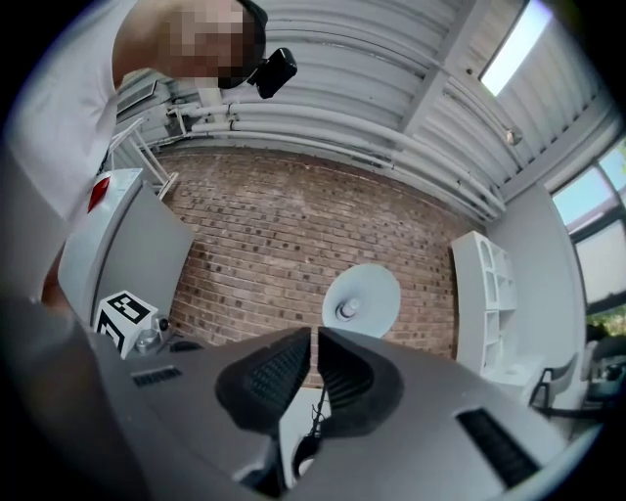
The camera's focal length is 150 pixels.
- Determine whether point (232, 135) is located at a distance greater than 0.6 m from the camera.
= Yes
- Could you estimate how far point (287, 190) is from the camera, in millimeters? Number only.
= 1117
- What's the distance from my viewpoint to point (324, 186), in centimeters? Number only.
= 118.5
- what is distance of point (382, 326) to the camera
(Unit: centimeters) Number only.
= 25.3
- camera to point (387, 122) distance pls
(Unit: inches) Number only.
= 45.3
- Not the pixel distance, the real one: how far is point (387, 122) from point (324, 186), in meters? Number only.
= 1.038
